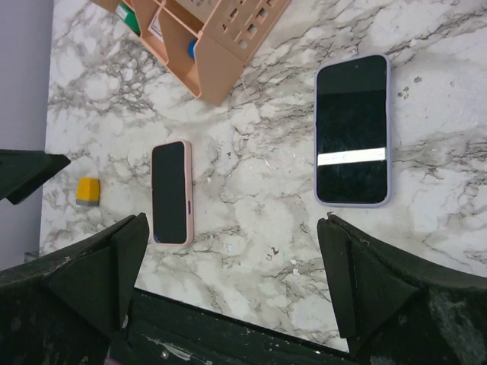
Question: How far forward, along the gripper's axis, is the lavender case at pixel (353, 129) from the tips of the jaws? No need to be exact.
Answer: 15 centimetres

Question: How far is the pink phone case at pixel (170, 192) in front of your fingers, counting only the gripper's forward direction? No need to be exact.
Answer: 19 centimetres

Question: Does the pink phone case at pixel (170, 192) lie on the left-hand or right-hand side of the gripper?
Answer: left

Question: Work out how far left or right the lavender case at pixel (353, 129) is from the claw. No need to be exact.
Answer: right by 11 centimetres

